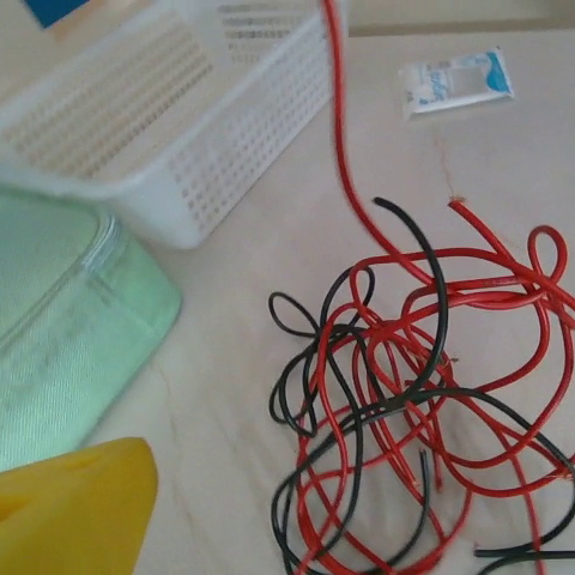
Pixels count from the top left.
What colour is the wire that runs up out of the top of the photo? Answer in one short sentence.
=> The wire running out of the top is red.
If I want the fingers aimed exactly at the small sachet located at (455, 82), how do I shift them without going forward in millimeters?
=> 91 to the right, 54 up
Along the direction of approach, how far does the small sachet located at (455, 82) lie ahead of the tips in millimeters? Just the number.
=> 436
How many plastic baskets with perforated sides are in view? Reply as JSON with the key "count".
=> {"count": 1}
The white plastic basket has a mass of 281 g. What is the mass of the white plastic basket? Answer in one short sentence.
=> The white plastic basket has a mass of 281 g.
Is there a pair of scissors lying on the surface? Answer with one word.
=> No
